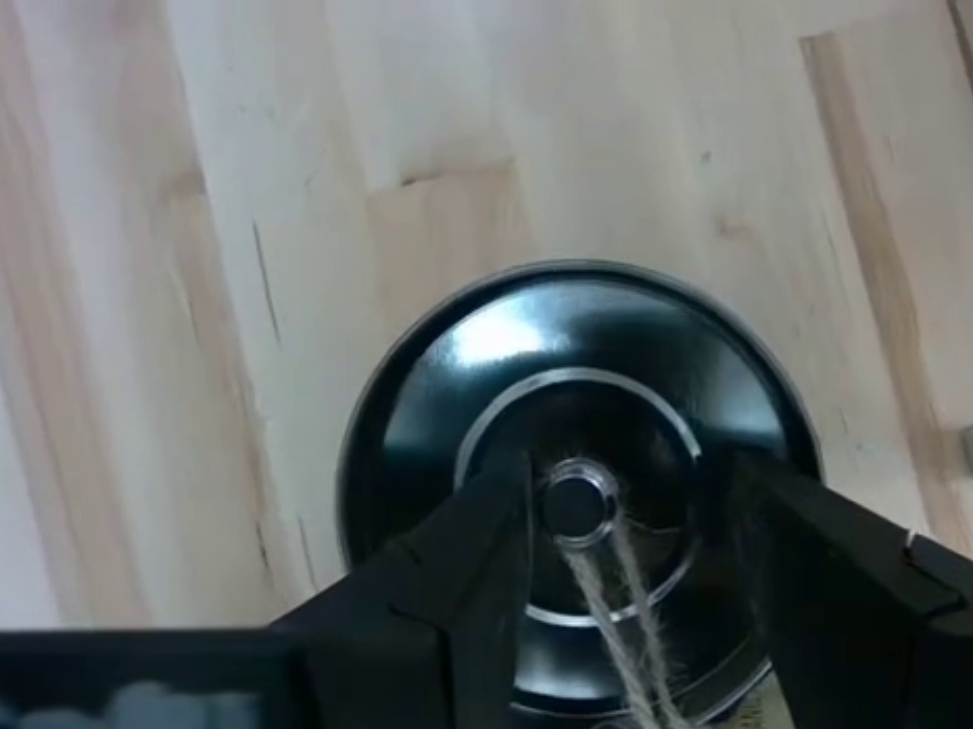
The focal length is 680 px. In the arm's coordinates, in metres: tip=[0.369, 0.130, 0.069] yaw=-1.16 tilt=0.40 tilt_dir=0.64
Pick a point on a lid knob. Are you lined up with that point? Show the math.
Lid knob: pixel (577, 502)
Spot straight below the gripper: (648, 486)
Offset right in the image ≈ -0.012 m
Offset up in the image ≈ -0.003 m
Image right, in the arm's axes = (cos(yaw), sin(yaw)) = (cos(-1.16), sin(-1.16)) = (0.399, -0.917)
Image up, in the arm's axes = (-sin(yaw), cos(yaw)) = (0.917, 0.399)
Move = offset right × image right + offset up × image up = -0.012 × (0.399, -0.917) + (-0.003) × (0.917, 0.399) = (-0.008, 0.010) m
Goal = tip + move = (0.369, 0.130) + (-0.008, 0.010) = (0.361, 0.140) m
Distance to move = √((-0.008)² + 0.010²) = 0.013 m
Lined up (within 0.02 m)? 0.013 < 0.02, so yes
